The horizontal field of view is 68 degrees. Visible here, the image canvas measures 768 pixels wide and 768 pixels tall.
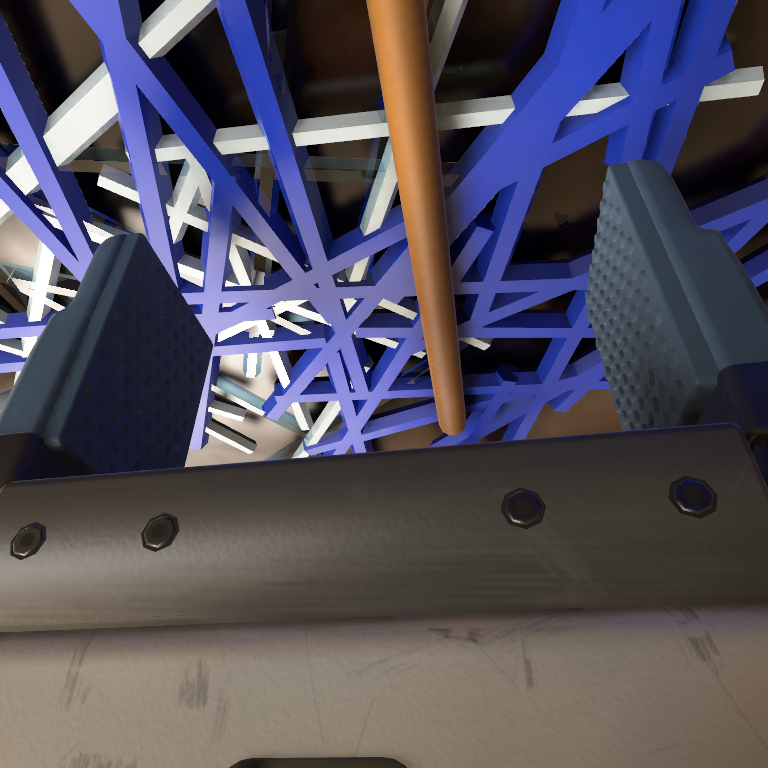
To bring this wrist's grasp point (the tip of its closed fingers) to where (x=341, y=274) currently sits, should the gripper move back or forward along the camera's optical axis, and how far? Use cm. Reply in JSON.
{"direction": "forward", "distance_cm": 2.9}

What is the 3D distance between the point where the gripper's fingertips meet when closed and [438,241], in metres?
0.02

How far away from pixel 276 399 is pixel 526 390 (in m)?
0.09

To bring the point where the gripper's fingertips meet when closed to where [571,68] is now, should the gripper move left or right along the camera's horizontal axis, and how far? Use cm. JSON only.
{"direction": "right", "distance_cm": 3.8}

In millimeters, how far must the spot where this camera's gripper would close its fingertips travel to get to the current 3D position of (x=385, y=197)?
20

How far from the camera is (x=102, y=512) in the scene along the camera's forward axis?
7.1 centimetres

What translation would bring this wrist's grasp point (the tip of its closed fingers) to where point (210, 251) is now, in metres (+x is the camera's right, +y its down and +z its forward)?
(-0.044, -0.009, 0.019)

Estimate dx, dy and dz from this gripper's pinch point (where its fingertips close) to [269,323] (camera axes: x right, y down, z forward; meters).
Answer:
(-0.034, 0.008, 0.045)

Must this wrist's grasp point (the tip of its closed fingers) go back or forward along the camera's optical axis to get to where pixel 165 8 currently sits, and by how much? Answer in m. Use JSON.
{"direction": "back", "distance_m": 0.024}

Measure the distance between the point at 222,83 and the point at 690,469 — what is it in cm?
12.1

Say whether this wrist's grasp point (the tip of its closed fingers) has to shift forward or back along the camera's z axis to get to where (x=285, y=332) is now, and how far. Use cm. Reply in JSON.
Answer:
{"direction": "forward", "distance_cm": 4.8}

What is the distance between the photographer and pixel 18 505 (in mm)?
74

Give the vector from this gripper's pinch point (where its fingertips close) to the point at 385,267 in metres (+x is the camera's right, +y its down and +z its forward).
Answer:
(0.002, -0.005, 0.025)

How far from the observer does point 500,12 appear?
0.373 ft

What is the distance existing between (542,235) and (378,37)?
0.08 meters

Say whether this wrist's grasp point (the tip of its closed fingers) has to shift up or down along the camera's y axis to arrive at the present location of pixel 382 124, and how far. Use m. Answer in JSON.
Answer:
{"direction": "up", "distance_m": 0.030}

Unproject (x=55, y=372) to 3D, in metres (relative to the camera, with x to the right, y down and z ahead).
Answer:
(-0.057, -0.002, 0.097)

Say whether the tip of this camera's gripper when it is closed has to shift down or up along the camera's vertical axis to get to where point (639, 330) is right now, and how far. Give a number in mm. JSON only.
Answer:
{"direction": "down", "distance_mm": 17}

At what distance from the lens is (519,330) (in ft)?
0.57

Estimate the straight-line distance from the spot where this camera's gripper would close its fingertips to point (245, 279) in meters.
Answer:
0.05
